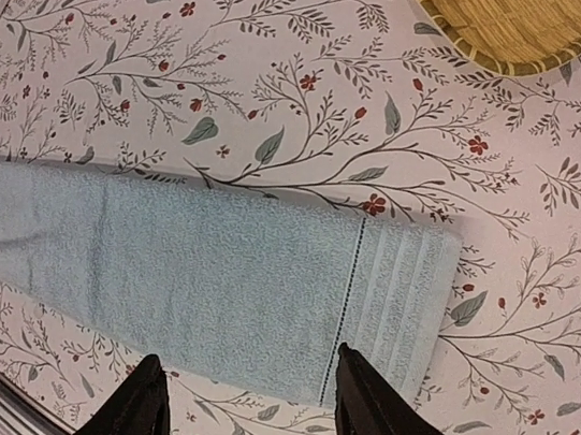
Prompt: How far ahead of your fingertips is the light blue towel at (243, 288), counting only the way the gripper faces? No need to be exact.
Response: 16 cm

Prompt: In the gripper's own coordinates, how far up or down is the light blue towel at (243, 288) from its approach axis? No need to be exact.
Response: down by 11 cm

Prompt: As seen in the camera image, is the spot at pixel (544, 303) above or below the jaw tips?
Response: above

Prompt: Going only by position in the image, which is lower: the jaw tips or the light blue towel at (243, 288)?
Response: the jaw tips

